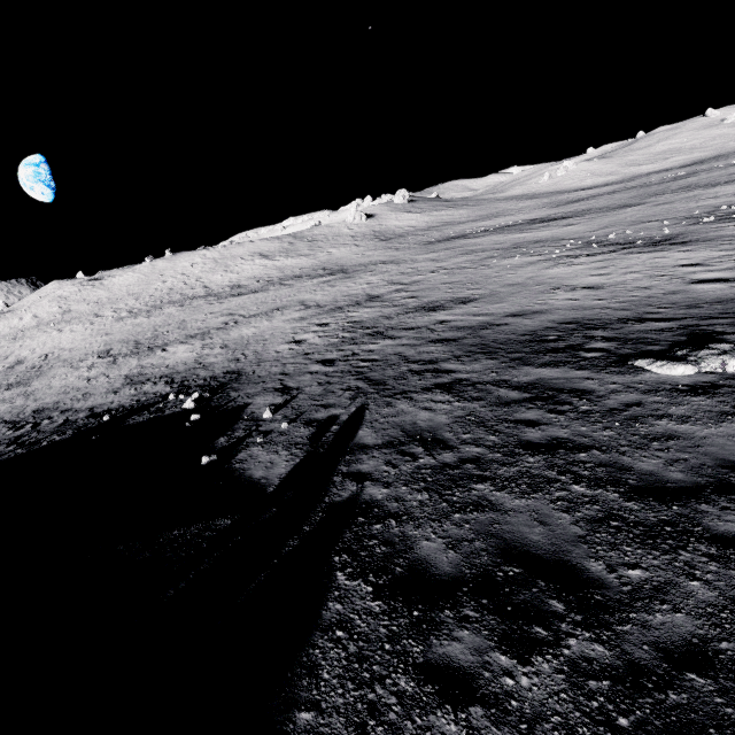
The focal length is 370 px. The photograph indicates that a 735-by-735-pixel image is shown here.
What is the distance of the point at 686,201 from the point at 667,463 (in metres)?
42.6

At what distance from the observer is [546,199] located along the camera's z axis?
67.8 metres

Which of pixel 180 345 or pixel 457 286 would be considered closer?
pixel 457 286

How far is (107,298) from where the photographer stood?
182 ft

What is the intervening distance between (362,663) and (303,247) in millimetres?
63571

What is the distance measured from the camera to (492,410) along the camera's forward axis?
9.30 meters

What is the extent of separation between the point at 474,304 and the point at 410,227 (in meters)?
50.7

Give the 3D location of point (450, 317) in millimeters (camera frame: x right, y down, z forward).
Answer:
(4241, -2545, 18719)

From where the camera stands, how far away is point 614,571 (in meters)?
4.62

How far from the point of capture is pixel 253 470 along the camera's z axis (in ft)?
28.4

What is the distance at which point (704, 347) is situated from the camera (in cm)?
967

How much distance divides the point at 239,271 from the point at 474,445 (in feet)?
176

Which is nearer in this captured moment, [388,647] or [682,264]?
[388,647]

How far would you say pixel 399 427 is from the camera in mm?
9320

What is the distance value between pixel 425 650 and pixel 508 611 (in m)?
1.09

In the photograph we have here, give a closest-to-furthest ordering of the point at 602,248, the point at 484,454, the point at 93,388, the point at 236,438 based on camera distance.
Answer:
1. the point at 484,454
2. the point at 236,438
3. the point at 93,388
4. the point at 602,248

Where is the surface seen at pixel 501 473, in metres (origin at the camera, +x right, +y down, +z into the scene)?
(2.51, 1.99, 6.89)

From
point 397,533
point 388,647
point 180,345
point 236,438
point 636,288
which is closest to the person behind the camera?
point 388,647

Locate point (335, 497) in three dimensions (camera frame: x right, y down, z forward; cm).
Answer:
(-61, 252, 711)

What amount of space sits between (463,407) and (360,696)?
6903 millimetres

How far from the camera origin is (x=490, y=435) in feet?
27.0

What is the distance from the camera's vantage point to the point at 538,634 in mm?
4074

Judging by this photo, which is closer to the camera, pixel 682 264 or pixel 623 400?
pixel 623 400
